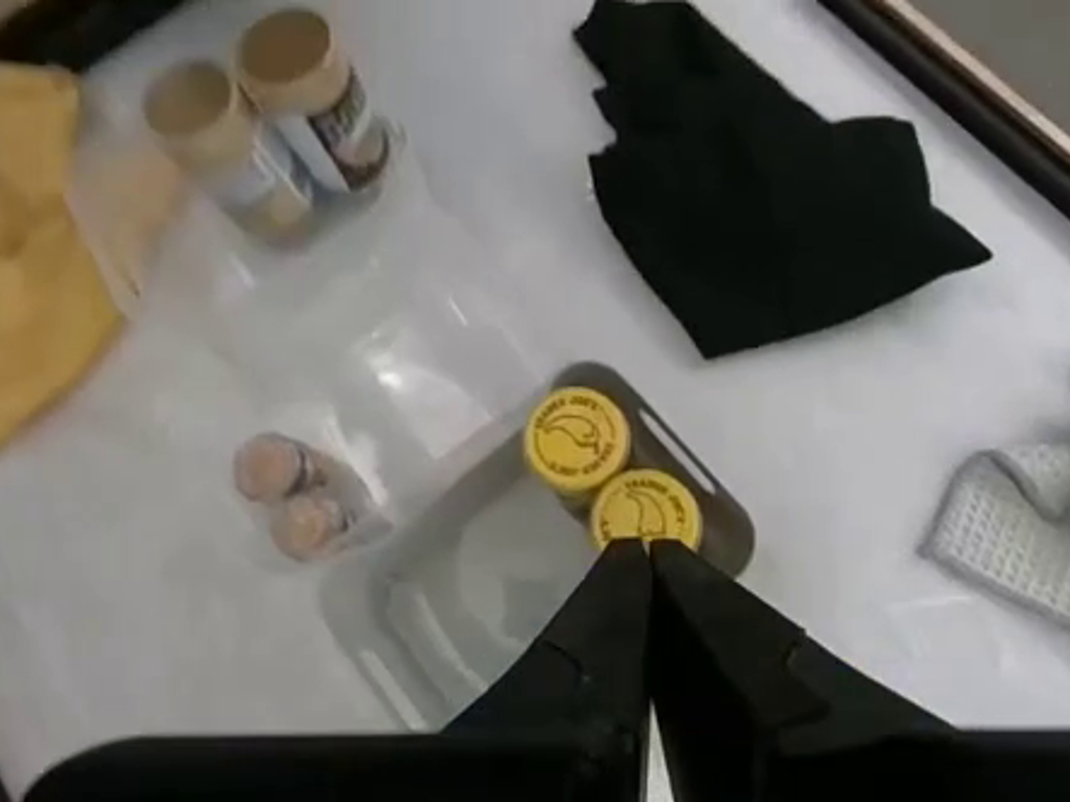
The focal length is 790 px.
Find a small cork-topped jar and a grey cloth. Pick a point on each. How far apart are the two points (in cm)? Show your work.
Small cork-topped jar: at (218, 141), depth ≈ 43.2 cm
Grey cloth: at (1039, 522), depth ≈ 43.4 cm
Difference in the image plane ≈ 50.3 cm
Depth difference = 43.4 − 43.2 = 0.2 cm
Distance = √(difference in the image plane² + depth difference²) = √(50.3² + 0.2²) = 50.3 cm
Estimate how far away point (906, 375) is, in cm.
46.7
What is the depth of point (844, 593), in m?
0.441
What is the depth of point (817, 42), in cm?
53.2
